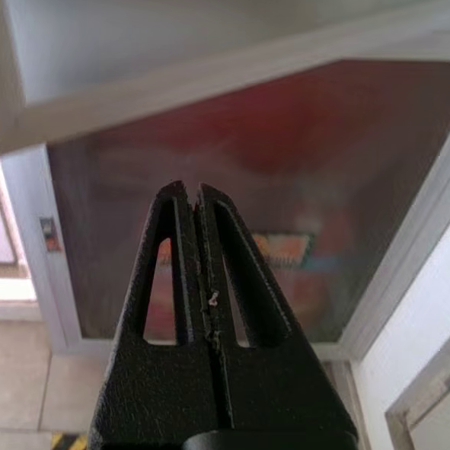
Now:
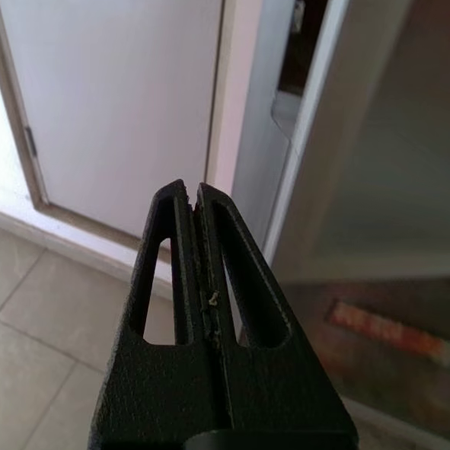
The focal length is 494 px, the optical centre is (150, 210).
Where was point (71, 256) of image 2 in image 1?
out of view
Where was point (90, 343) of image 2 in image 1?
out of view
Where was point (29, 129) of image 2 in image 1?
out of view
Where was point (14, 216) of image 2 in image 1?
out of view
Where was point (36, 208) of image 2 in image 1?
out of view
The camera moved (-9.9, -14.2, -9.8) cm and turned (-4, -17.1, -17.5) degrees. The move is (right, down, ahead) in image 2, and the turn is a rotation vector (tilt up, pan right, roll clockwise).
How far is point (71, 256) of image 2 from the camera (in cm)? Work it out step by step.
In image 1: out of view, so can't triangulate
Depth by eye ≈ 161.8 cm
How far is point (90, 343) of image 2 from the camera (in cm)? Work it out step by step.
In image 1: out of view, so can't triangulate
Depth by eye ≈ 143.2 cm
